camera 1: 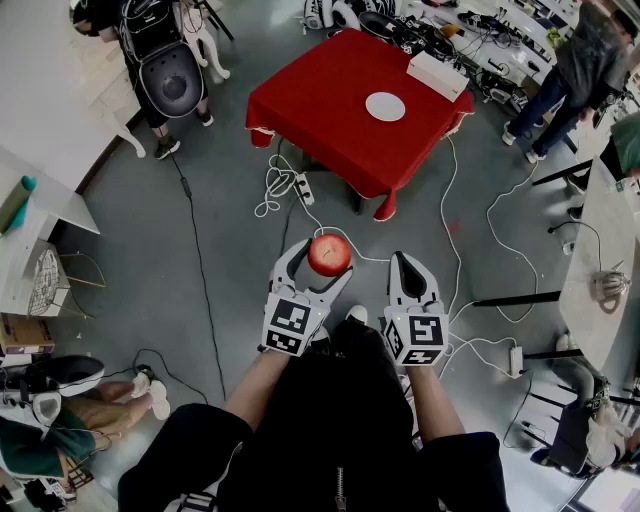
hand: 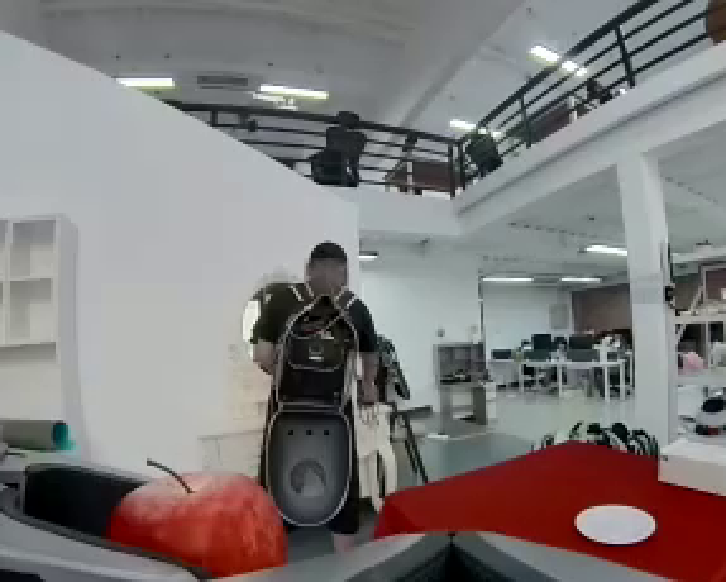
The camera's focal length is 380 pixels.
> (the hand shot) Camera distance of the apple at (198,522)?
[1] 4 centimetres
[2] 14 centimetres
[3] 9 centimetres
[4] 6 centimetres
2
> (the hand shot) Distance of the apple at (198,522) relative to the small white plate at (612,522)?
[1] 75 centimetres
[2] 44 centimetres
1
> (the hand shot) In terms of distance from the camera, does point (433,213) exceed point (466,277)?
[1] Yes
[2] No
2
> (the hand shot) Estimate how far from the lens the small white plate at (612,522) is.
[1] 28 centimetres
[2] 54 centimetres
2
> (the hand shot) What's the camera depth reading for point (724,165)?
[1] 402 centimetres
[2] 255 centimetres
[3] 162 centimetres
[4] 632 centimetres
2
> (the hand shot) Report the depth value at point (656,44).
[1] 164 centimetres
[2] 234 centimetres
2
